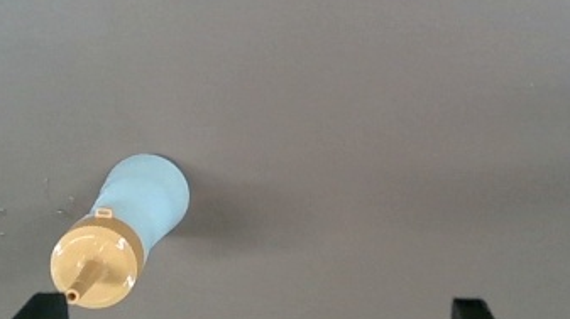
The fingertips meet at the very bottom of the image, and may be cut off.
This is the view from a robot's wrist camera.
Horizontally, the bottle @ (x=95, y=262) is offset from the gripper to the left.
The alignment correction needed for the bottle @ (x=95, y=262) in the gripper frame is 0.114 metres to the left and 0.077 metres down.
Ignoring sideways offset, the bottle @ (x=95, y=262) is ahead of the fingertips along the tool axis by 0.218 metres.
